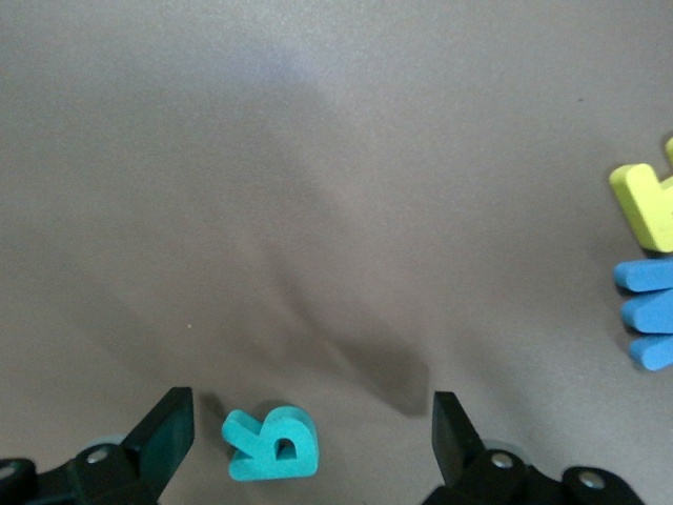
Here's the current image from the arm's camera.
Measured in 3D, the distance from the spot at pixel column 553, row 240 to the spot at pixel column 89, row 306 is 7 inches.
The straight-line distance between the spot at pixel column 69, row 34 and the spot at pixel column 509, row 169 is 6 inches.
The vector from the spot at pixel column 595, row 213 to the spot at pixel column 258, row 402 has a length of 6 inches.
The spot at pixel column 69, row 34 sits 5 inches from the camera.
